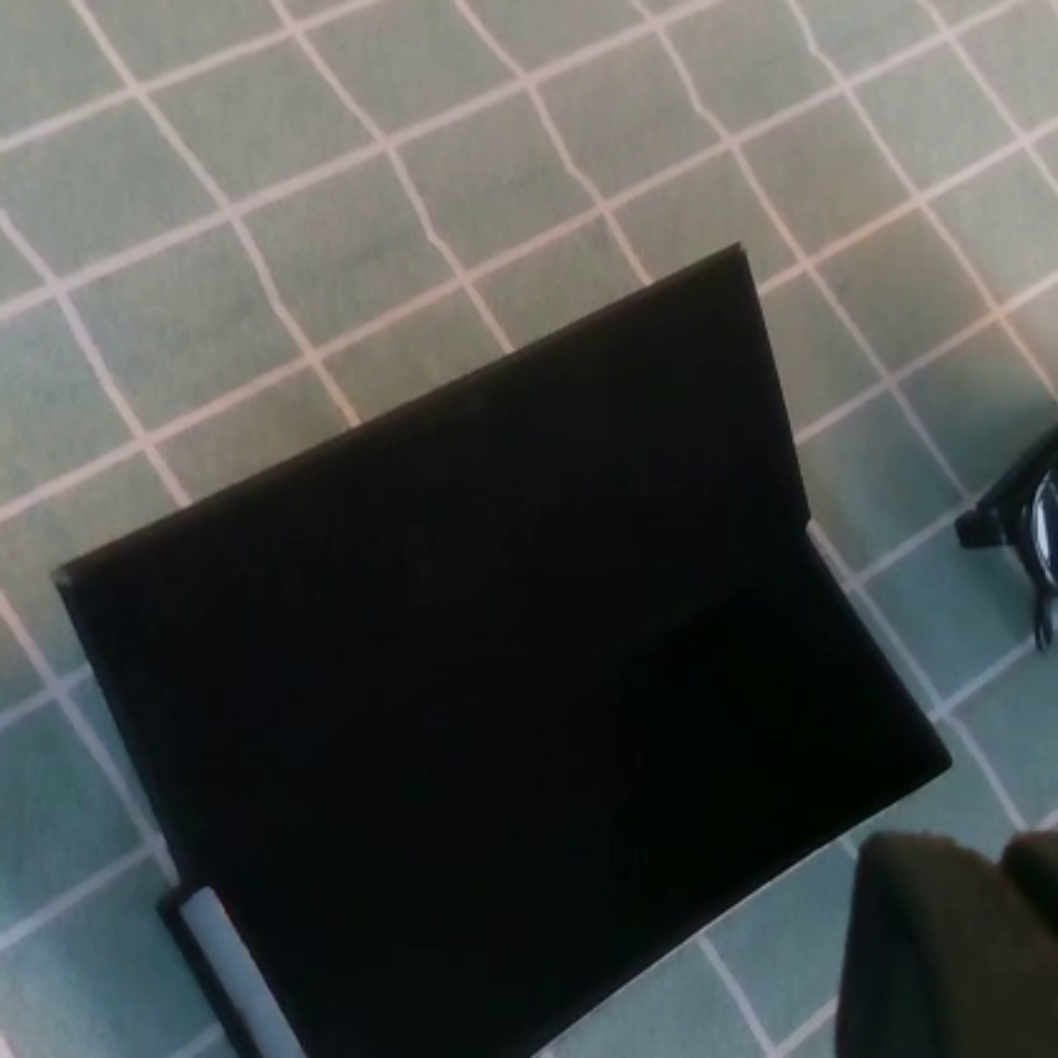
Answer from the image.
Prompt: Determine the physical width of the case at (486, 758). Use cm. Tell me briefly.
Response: To fit around the case at (486, 758), the fingers should spread 16.7 cm.

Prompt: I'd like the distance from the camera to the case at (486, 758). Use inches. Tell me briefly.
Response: Along the camera's viewing axis, the case at (486, 758) is 12.4 in out.

